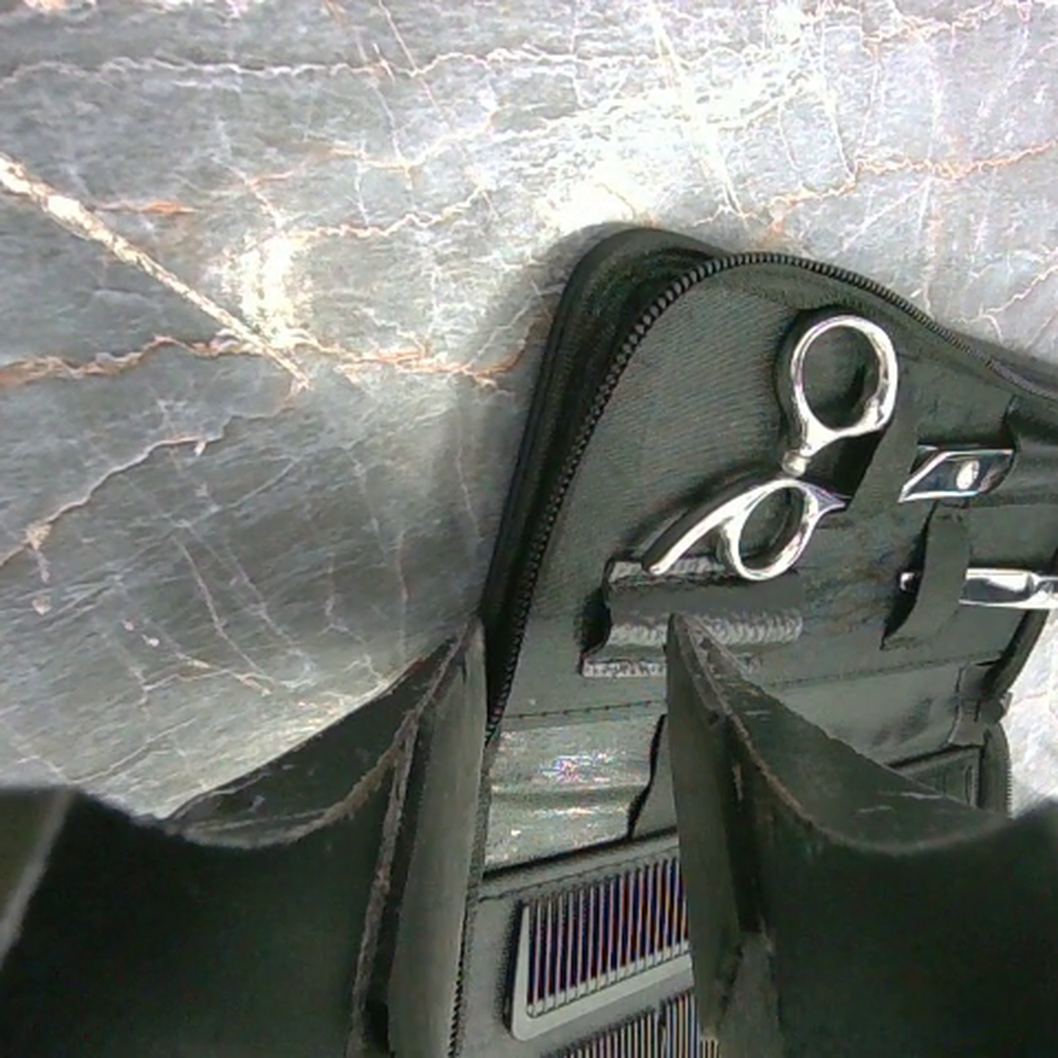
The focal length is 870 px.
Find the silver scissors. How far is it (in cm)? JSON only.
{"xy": [732, 505], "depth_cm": 16.6}
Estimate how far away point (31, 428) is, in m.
0.103
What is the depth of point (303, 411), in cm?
12.2
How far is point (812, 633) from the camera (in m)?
0.210
